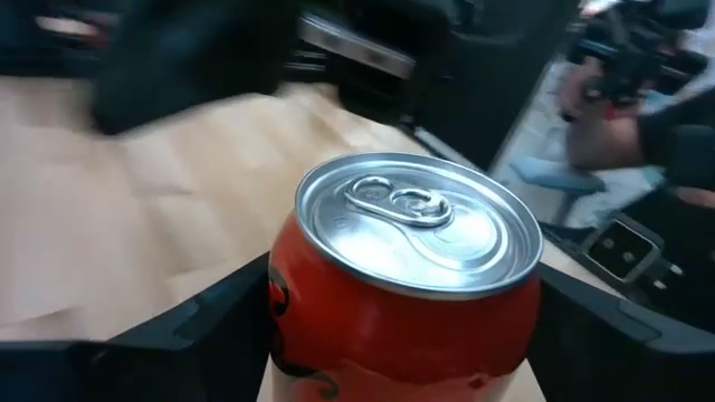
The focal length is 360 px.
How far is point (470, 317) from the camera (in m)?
0.068
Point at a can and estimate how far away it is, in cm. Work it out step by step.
Location: (406, 251)
Opposite edges: (269, 277), (536, 277)
Span in the image = 536 − 269 = 267 px
Real span ≈ 5.8 cm
Depth = focal length × real span / span in the image = 360 × 5.8 / 267 = 7.8 cm
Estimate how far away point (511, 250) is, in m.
0.079
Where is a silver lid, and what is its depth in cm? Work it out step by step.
Location: (418, 223)
Opposite edges: (296, 198), (540, 253)
Span in the image = √((540 − 296)² + (253 − 198)²) = 250 px
Real span ≈ 5.4 cm
Depth = focal length × real span / span in the image = 360 × 5.4 / 250 = 7.8 cm
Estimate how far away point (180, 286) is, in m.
0.205
